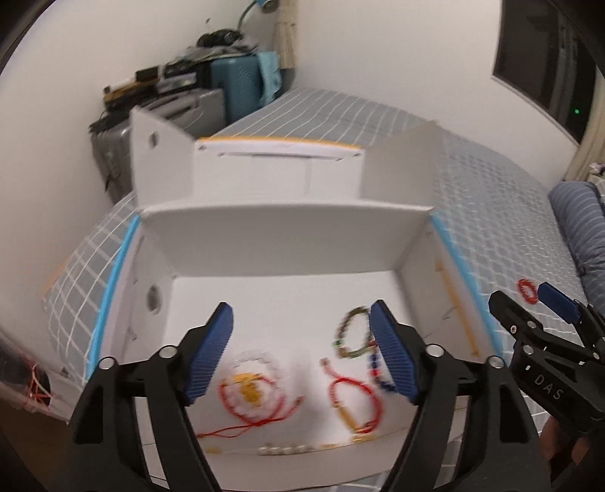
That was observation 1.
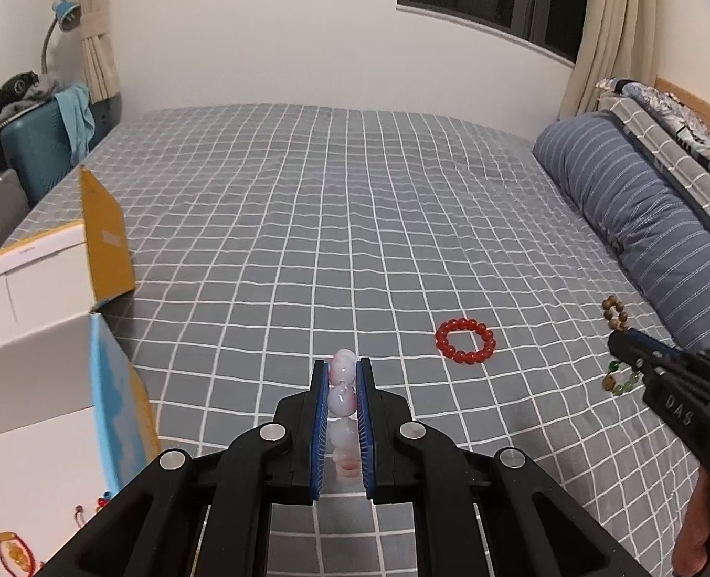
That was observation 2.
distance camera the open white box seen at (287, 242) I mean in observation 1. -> 25.8 cm
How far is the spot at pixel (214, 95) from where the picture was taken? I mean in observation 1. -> 62.6 cm
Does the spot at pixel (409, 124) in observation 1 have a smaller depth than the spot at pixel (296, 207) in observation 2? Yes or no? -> No
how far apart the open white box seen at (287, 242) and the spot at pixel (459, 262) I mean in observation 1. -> 18.9 cm
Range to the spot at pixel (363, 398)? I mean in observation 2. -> 9.2 cm
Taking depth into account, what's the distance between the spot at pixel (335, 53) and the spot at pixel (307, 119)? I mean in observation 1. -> 47.9 cm
